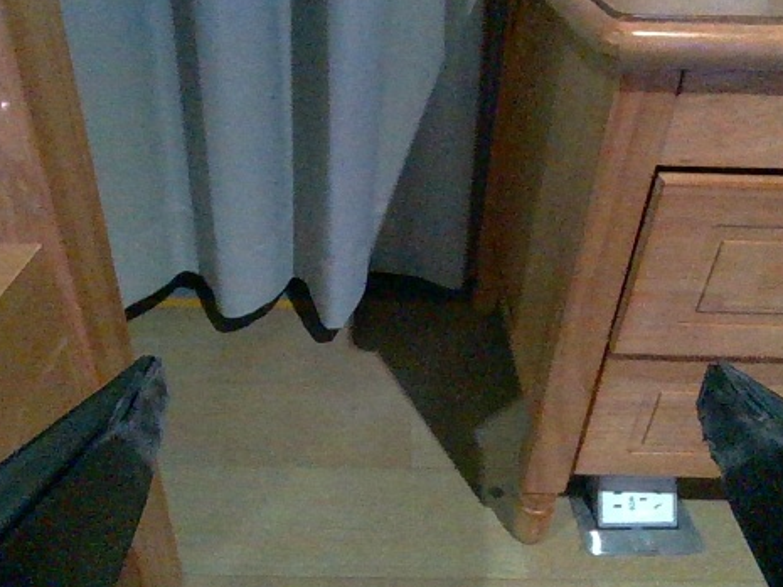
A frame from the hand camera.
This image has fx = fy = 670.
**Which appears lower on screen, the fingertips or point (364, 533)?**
Point (364, 533) is lower in the photo.

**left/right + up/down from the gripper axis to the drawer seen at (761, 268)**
Move the gripper 25.1cm to the right and 16.4cm down.

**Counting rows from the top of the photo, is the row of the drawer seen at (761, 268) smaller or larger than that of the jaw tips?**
The row number is smaller for the drawer seen at (761, 268).

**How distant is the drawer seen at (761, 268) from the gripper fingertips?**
The gap is 42.2cm.

